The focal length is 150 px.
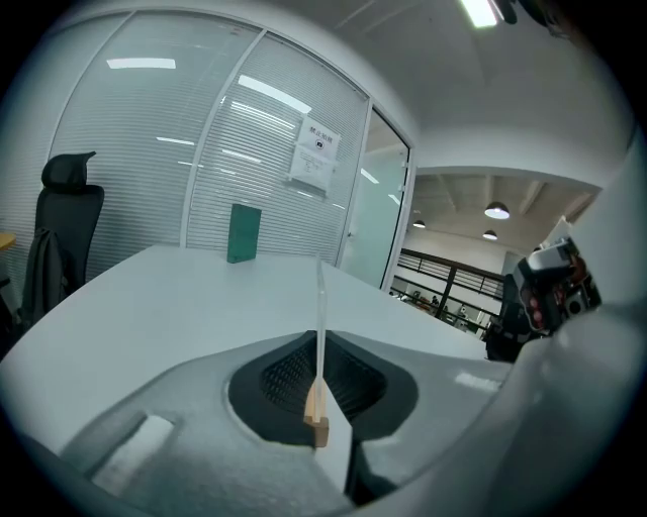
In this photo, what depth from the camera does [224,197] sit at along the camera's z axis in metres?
0.725

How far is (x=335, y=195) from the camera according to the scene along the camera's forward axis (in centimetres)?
113.8

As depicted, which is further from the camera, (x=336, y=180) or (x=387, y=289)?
(x=387, y=289)

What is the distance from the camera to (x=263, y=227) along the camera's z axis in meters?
0.890

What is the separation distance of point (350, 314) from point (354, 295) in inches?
6.22

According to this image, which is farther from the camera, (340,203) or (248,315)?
(340,203)

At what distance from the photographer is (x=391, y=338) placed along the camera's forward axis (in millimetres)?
318

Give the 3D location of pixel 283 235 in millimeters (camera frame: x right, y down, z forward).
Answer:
(-252, -128, 978)

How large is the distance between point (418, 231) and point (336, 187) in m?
5.766

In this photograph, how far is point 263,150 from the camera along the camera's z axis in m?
0.772

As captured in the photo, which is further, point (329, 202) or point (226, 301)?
point (329, 202)

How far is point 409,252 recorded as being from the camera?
195.5 centimetres

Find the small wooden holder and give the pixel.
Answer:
(316, 421)

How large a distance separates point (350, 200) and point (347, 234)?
0.964 feet

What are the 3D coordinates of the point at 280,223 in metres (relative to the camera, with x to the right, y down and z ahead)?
(-0.266, -0.203, 0.948)

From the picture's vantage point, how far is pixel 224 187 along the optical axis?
2.338 feet

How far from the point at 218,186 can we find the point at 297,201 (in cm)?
48.9

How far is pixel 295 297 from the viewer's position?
1.476 ft
